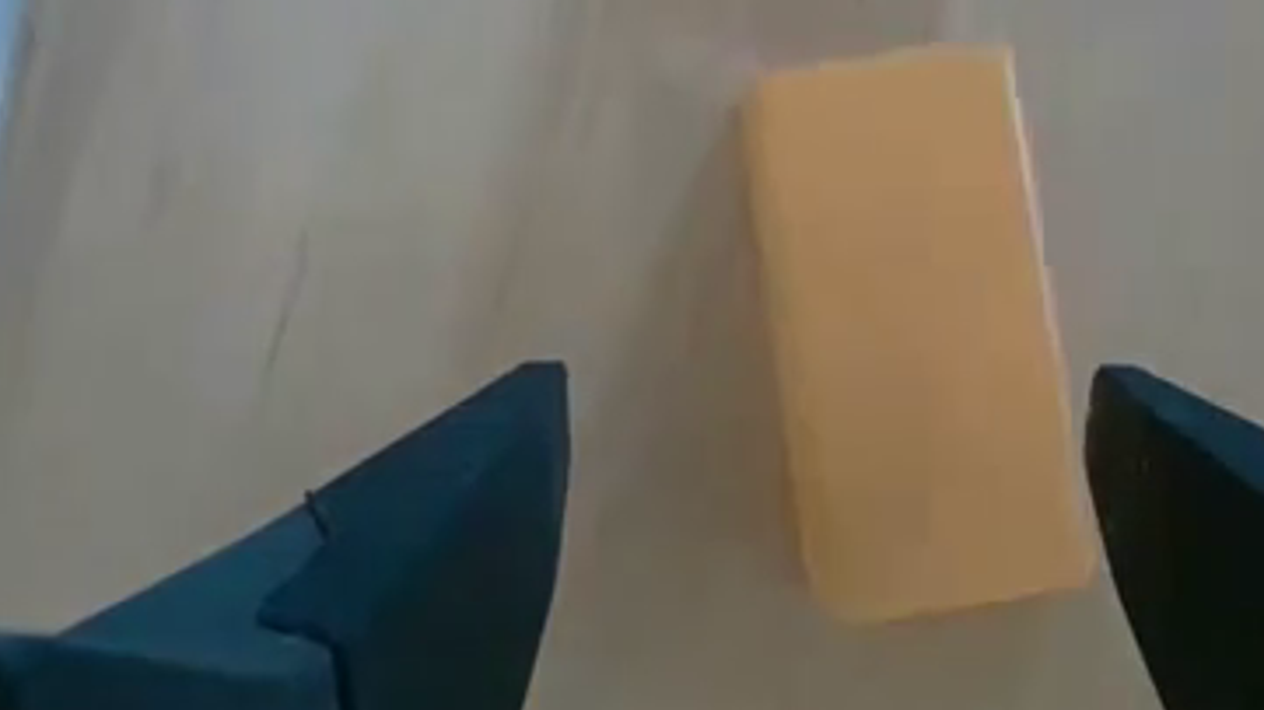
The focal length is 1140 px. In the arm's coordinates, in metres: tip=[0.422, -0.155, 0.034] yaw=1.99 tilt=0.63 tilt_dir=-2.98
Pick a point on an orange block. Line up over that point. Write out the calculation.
Orange block: at (912, 327)
Where the gripper would land: (772, 450)
Error right in the picture ≈ 0.016 m
Error up in the picture ≈ 0.014 m
Picture right, in the arm's axes = (cos(yaw), sin(yaw)) = (cos(1.99), sin(1.99)) = (-0.407, 0.913)
Picture up, in the arm's axes = (-sin(yaw), cos(yaw)) = (-0.913, -0.407)
Move = error right * picture right + error up * picture up = 0.016 * (-0.407, 0.913) + 0.014 * (-0.913, -0.407) = (-0.019, 0.009) m
New position = tip + move = (0.422, -0.155) + (-0.019, 0.009) = (0.403, -0.146) m
Length of the move = sqrt((-0.019)^2 + 0.009^2) = 0.021 m
Lined up before the move (within 0.02 m)? 0.021 >= 0.02, so no
